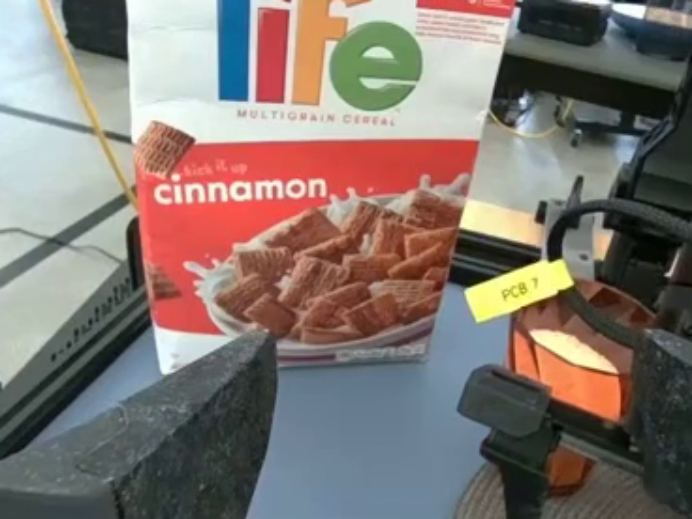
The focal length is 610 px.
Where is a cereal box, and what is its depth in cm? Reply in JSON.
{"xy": [316, 140], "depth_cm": 34.2}
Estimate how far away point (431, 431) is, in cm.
40.7
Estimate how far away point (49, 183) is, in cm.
223.3
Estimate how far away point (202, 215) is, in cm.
35.1
